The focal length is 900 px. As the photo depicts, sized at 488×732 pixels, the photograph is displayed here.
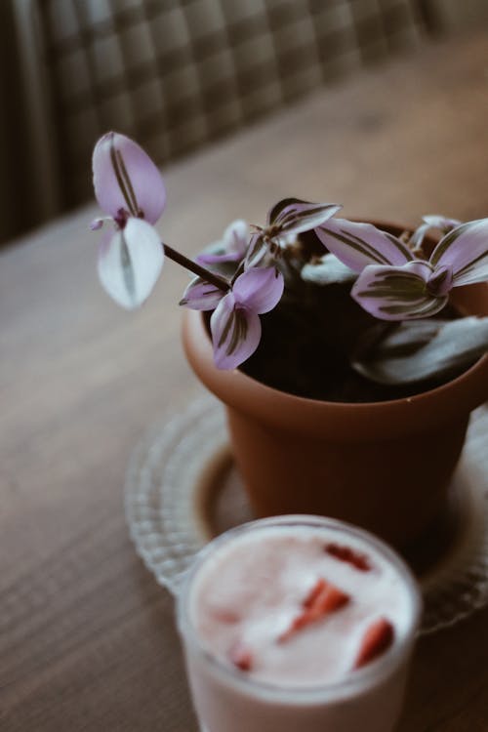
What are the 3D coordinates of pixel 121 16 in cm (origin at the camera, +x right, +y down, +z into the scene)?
(-17, -49, 126)

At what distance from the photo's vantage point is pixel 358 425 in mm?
406

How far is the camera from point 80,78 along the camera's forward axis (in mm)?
1272

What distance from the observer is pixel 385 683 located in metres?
0.33

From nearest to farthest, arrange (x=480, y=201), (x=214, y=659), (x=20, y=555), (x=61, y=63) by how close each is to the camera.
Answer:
(x=214, y=659), (x=20, y=555), (x=480, y=201), (x=61, y=63)

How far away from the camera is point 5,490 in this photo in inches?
22.6

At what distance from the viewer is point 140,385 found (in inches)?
25.4

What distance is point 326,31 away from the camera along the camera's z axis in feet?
4.64

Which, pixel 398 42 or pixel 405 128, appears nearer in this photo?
pixel 405 128

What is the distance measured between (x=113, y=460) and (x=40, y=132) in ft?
2.57

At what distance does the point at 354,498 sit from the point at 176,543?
4.8 inches

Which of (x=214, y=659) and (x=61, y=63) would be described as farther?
(x=61, y=63)

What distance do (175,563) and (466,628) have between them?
0.16 m

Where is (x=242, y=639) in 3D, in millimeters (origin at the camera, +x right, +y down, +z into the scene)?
(-1, 105, 343)

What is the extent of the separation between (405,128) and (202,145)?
1.79ft

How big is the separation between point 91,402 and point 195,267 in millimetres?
270

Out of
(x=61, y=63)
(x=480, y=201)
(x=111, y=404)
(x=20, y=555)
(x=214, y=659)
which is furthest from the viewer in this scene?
(x=61, y=63)

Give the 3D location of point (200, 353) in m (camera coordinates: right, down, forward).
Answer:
(-0.02, -0.01, 0.45)

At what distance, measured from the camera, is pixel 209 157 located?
2.94ft

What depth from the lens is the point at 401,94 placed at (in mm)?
963

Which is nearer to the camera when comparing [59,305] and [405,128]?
[59,305]

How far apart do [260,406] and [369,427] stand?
52mm

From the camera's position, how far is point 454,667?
1.50ft
